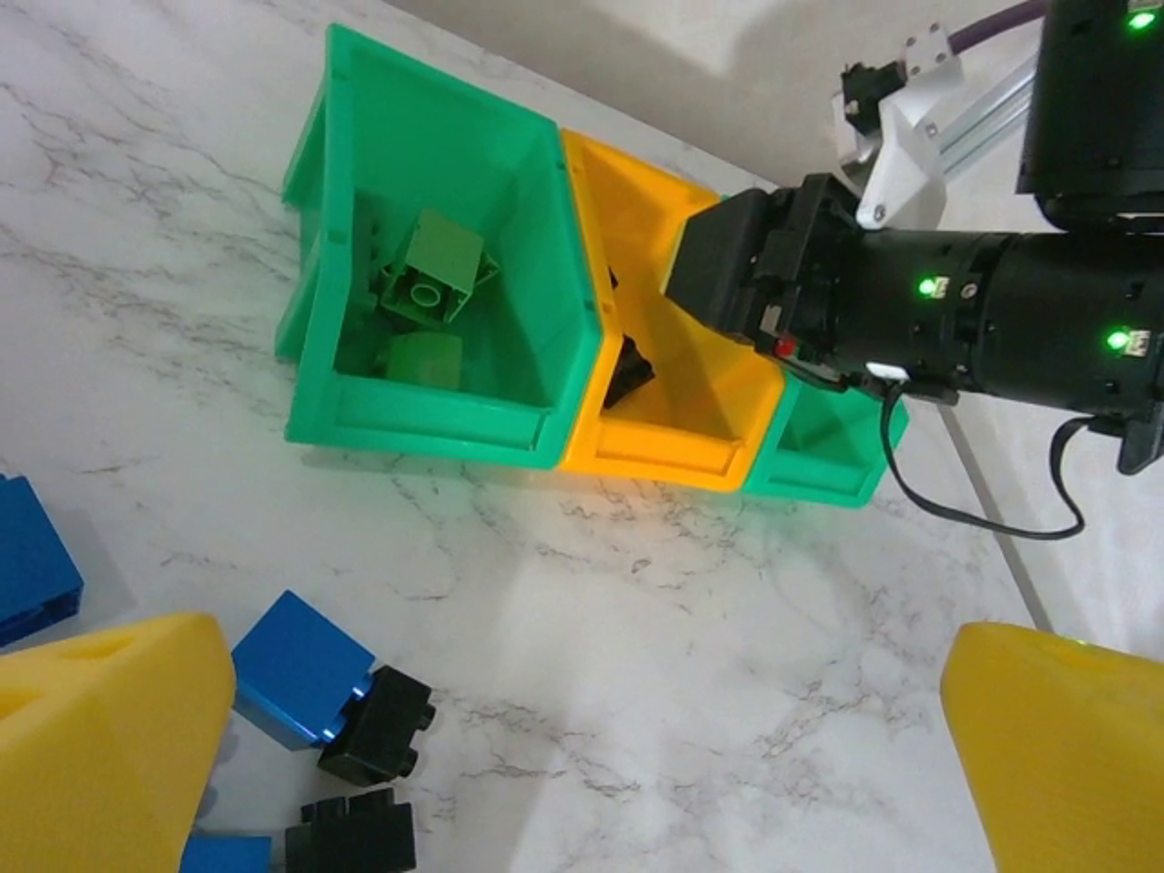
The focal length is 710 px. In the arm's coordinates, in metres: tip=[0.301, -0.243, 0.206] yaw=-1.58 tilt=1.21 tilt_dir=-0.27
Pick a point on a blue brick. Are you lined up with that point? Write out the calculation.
Blue brick: at (301, 668)
Spot straight below the gripper: (243, 805)
Offset right in the picture ≈ 0.001 m
Offset up in the picture ≈ 0.036 m
Picture right, in the arm's axes = (cos(yaw), sin(yaw)) = (cos(-1.58), sin(-1.58)) = (-0.009, -1.000)
Picture up, in the arm's axes = (-sin(yaw), cos(yaw)) = (1.000, -0.009)
Move = offset right × picture right + offset up × picture up = 0.001 × (-0.009, -1.000) + 0.036 × (1.000, -0.009) = (0.036, -0.001) m
Goal = tip + move = (0.301, -0.243) + (0.036, -0.001) = (0.337, -0.244) m
Distance to move = √(0.036² + (-0.001)²) = 0.036 m
Lined up (within 0.02 m)? 0.036 ≥ 0.02, so no
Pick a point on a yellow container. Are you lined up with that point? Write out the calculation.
Yellow container: at (681, 435)
Spot straight below the gripper: (243, 805)
Offset right in the picture ≈ 0.152 m
Offset up in the picture ≈ 0.176 m
Picture right, in the arm's axes = (cos(yaw), sin(yaw)) = (cos(-1.58), sin(-1.58)) = (-0.009, -1.000)
Picture up, in the arm's axes = (-sin(yaw), cos(yaw)) = (1.000, -0.009)
Move = offset right × picture right + offset up × picture up = 0.152 × (-0.009, -1.000) + 0.176 × (1.000, -0.009) = (0.175, -0.154) m
Goal = tip + move = (0.301, -0.243) + (0.175, -0.154) = (0.476, -0.397) m
Distance to move = √(0.175² + (-0.154)²) = 0.233 m
Lined up (within 0.02 m)? 0.233 ≥ 0.02, so no
